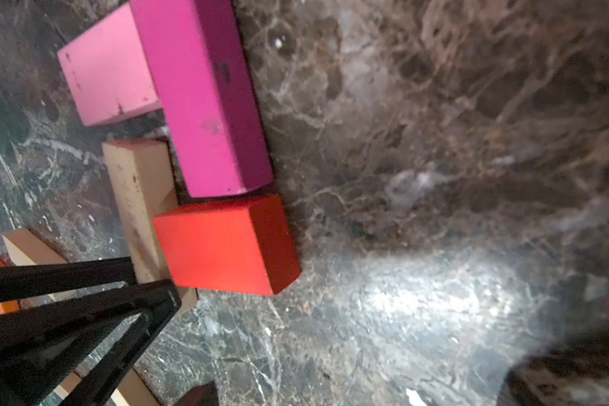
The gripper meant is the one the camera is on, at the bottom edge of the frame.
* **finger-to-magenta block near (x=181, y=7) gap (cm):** 11.2
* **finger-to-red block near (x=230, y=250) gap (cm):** 6.0
